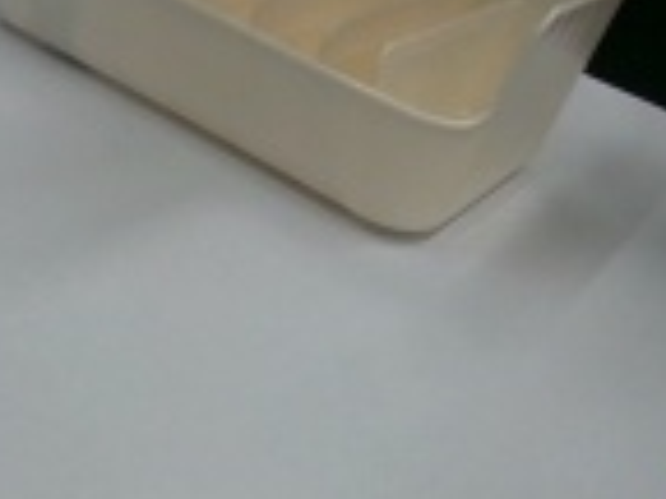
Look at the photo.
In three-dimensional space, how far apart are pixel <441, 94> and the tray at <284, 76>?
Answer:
Just about 0.065 m.
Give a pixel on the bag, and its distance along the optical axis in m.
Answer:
I don't see any bag in this image.
